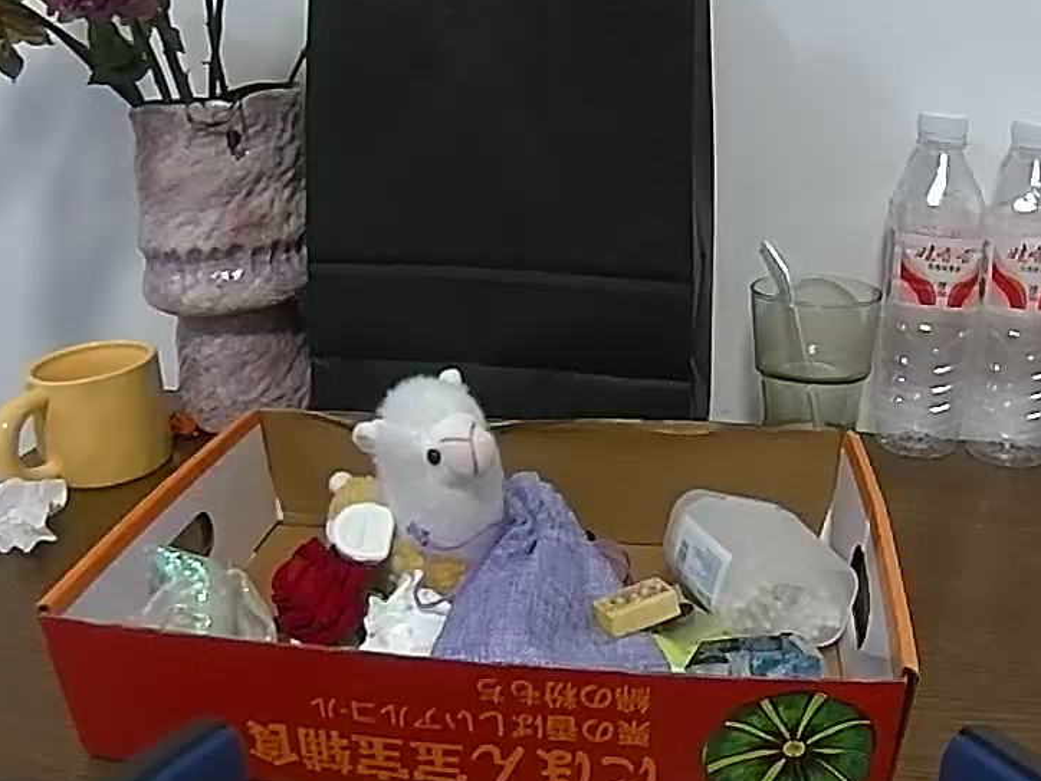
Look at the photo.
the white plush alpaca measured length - 8.3 cm
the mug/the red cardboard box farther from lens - the mug
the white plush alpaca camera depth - 44.6 cm
